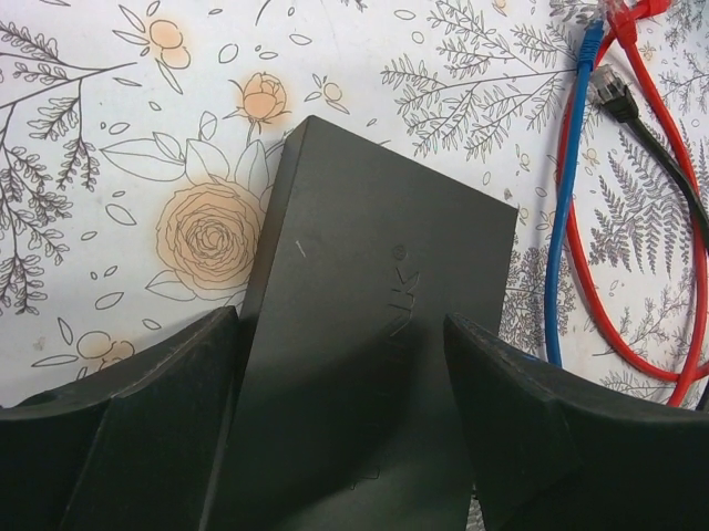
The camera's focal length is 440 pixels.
**Range to the point at [59, 506]? Measure in centimeters.**
The point at [59, 506] sits about 6.1 cm away.

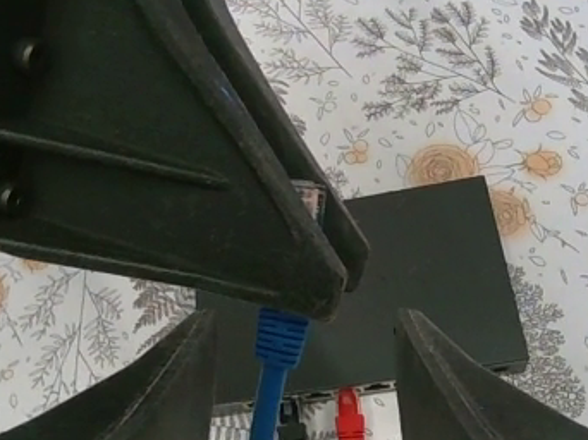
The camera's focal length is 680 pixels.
**Range to the point at [434, 150]? Measure in centimeters.**
The point at [434, 150] sits about 39.2 cm away.

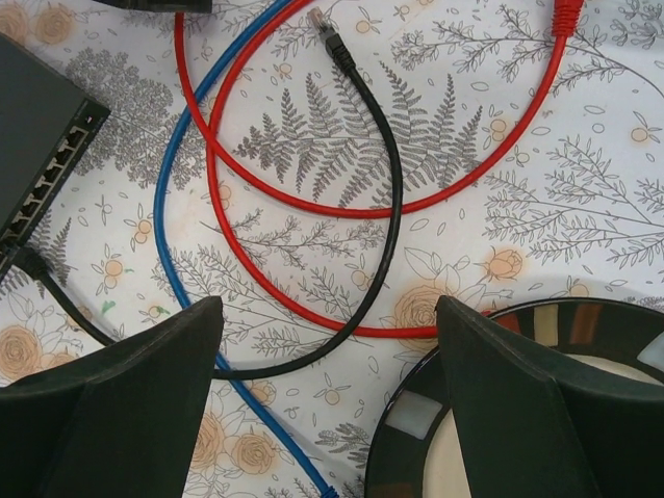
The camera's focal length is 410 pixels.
**Range to the point at [300, 468]? Measure in centimeters.**
The point at [300, 468] sits about 25.7 cm away.

